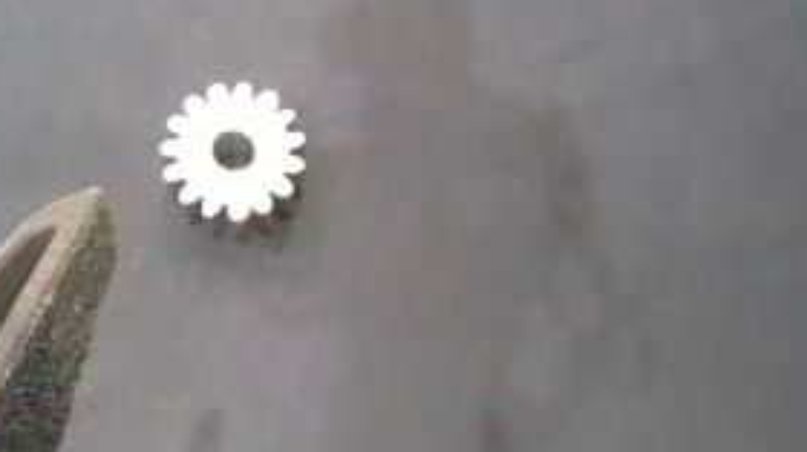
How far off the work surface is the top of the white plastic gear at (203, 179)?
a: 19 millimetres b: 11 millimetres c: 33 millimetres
c
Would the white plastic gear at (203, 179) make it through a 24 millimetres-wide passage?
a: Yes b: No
b
